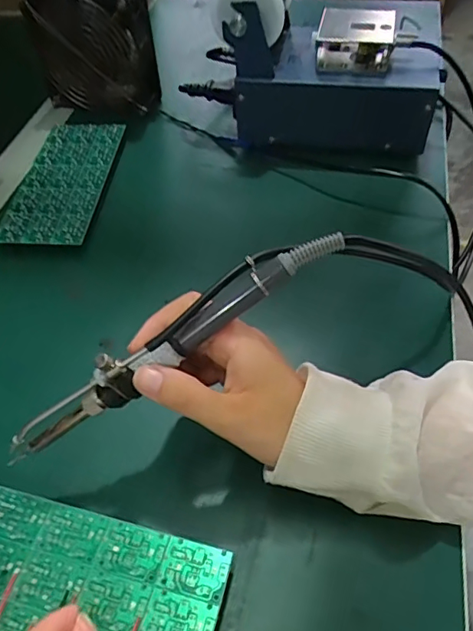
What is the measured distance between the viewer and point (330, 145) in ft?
1.557

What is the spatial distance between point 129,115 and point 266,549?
1.457 ft

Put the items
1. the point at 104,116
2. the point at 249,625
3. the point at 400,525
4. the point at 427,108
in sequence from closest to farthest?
1. the point at 249,625
2. the point at 400,525
3. the point at 427,108
4. the point at 104,116

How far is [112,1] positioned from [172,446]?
0.405 meters

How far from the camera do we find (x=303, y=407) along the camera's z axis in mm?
267

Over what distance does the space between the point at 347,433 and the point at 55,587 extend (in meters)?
0.168

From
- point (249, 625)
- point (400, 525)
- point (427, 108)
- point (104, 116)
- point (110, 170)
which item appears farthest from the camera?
point (104, 116)

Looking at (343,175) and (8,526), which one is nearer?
(8,526)

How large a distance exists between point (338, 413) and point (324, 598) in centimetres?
9.7

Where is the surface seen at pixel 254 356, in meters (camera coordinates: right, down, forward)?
(0.009, 0.021, 0.264)

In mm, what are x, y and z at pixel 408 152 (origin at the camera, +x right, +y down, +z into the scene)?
(156, -148, 476)

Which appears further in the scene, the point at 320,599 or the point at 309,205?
the point at 309,205

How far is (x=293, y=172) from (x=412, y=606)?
1.157ft

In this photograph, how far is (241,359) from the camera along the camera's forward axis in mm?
263

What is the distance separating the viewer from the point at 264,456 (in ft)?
0.886

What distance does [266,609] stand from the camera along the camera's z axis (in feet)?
0.878

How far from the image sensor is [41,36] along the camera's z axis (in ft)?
1.695

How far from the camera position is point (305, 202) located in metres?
0.476

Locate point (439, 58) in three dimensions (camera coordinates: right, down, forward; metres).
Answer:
(0.175, -0.221, 0.450)

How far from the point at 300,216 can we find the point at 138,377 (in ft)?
0.899

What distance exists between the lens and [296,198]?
479 mm

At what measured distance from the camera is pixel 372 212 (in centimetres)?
45.2

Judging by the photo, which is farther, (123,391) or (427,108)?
(427,108)
